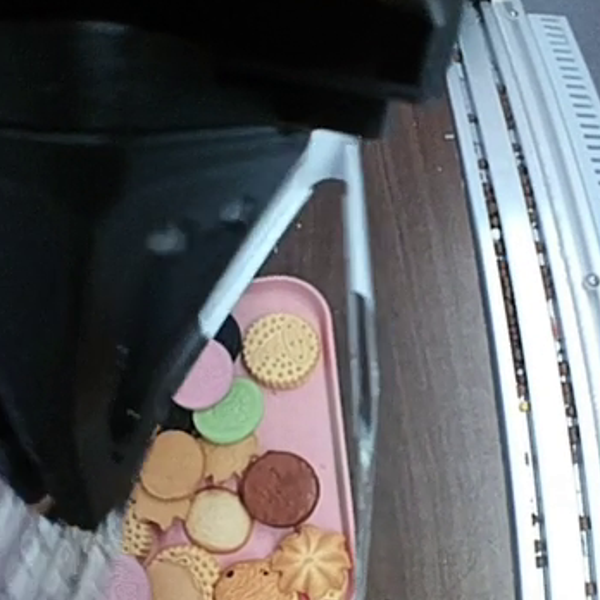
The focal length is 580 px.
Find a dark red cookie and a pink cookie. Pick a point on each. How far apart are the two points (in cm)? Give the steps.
Dark red cookie: at (280, 487), depth ~ 31.7 cm
Pink cookie: at (204, 392), depth ~ 33.4 cm
Gap across the image ~ 7.0 cm
Depth gap = 33.4 - 31.7 = 1.7 cm
Distance = sqrt(gap across the image**2 + depth gap**2) = sqrt(7.0**2 + 1.7**2) = 7.2 cm
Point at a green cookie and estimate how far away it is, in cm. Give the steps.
Location: (235, 418)
Edge pixels: (206, 437), (261, 391)
Size in the image = sqrt((261 - 206)**2 + (437 - 391)**2) = 72 px
Real size ~ 4.3 cm
Depth = focal length * real size / size in the image = 580 * 4.3 / 72 = 34.6 cm
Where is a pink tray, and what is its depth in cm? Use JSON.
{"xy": [304, 418], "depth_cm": 34.7}
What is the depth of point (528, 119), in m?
0.42
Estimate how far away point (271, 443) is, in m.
0.34
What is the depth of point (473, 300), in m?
0.37
